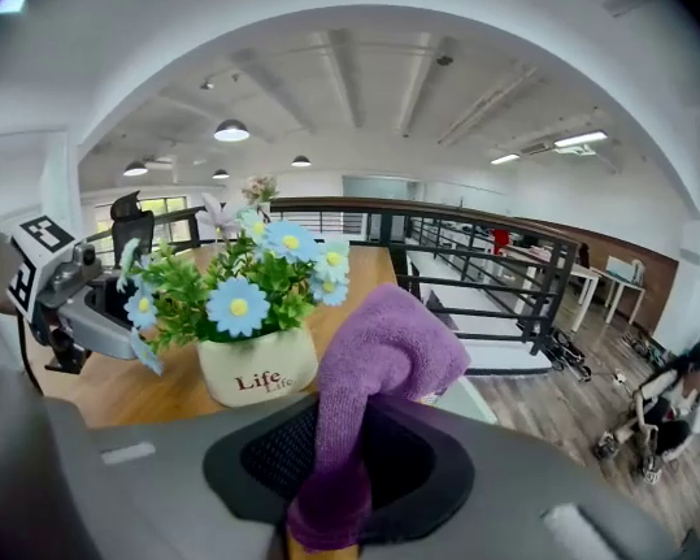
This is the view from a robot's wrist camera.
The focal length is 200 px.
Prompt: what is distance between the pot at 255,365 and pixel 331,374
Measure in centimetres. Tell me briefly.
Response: As the crow flies, the pot at 255,365 to pixel 331,374 is 10.5 centimetres.

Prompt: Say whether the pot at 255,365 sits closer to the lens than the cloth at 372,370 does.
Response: No

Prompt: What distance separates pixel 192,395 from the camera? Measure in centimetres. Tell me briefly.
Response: Pixel 192,395 sits 16.5 centimetres from the camera.

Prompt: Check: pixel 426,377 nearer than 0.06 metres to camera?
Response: No

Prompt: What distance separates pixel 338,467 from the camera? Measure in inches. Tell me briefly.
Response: Pixel 338,467 has a depth from the camera of 3.0 inches.

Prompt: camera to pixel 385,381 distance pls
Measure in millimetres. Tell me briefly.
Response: Measured from the camera, pixel 385,381 is 93 millimetres away.

